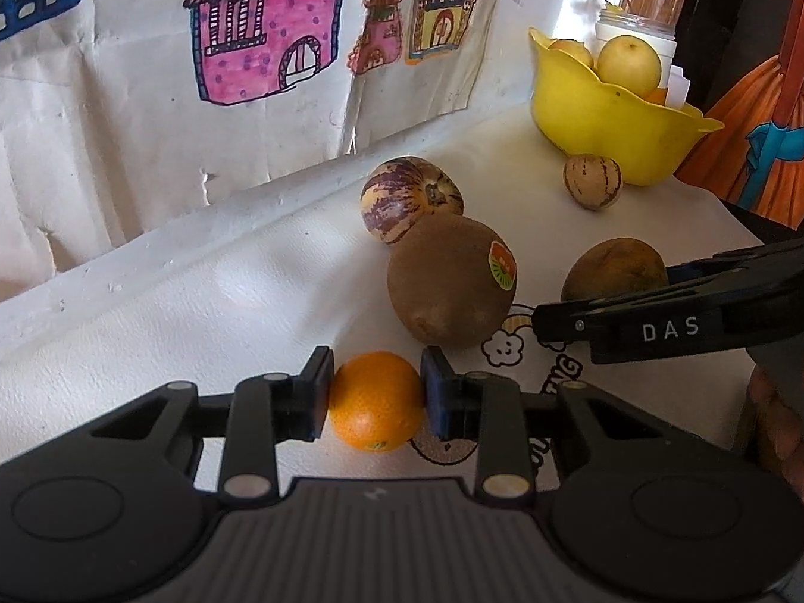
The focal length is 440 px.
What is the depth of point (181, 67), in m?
0.14
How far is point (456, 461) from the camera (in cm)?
15.1
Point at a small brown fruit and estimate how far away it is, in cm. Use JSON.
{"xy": [592, 178], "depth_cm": 31.2}
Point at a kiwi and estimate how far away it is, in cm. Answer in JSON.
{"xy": [453, 275], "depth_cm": 16.8}
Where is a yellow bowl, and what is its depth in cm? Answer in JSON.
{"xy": [585, 113], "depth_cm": 34.6}
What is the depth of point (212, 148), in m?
0.17
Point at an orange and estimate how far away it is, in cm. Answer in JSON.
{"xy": [377, 401], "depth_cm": 12.8}
